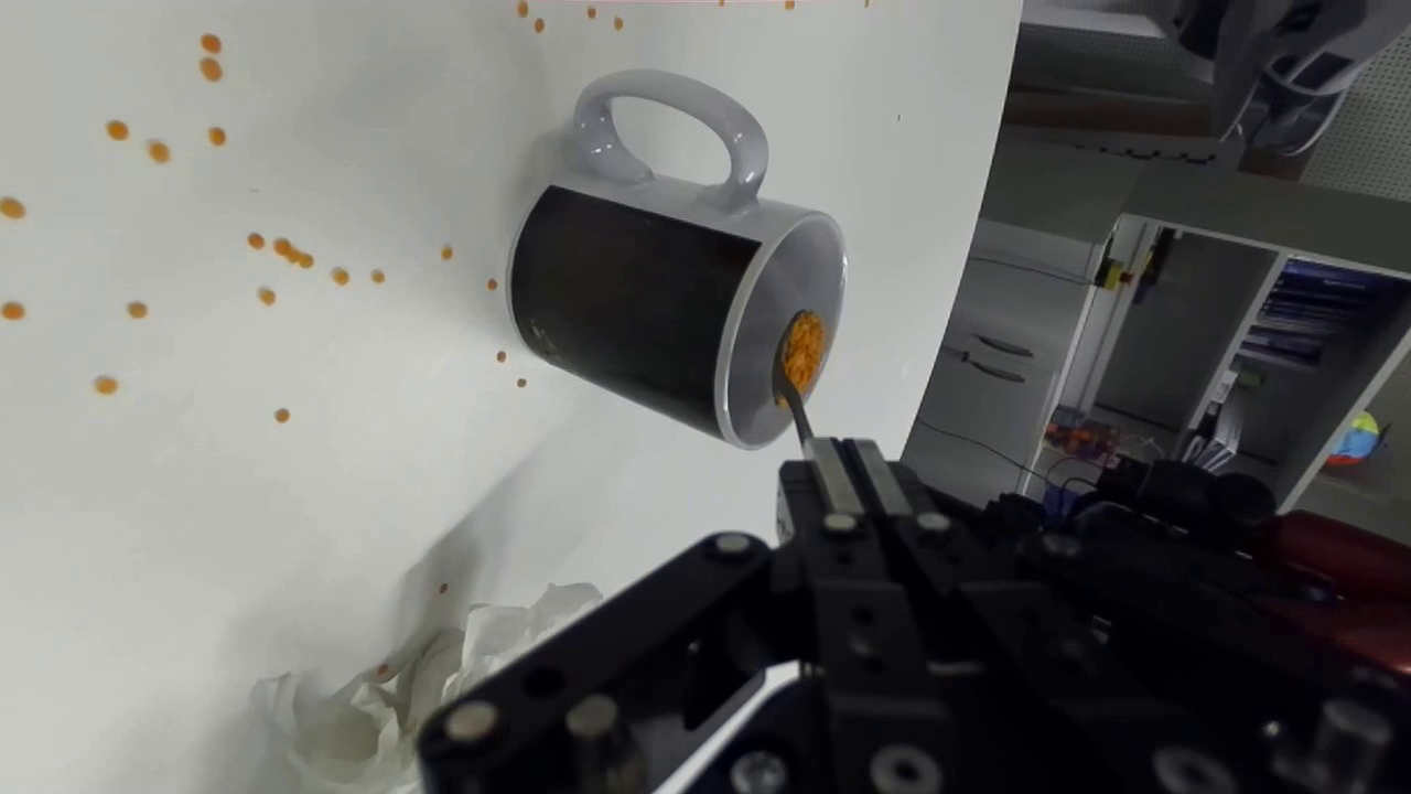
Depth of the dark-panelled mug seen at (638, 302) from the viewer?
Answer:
245 mm.
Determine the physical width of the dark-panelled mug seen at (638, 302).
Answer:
122 mm.
